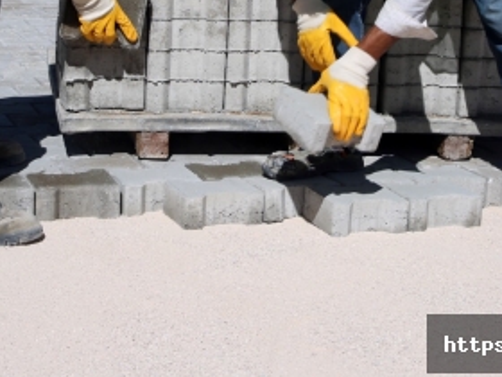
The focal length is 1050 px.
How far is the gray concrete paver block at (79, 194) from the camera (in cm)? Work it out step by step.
Endpoints: (34, 198), (120, 192)
Real span ≈ 32.5 cm
Span in pixels = √((120 - 34)² + (198 - 192)²) = 86 px
Depth = focal length · real span / span in pixels = 1050 · 32.5 / 86 = 396.8 cm
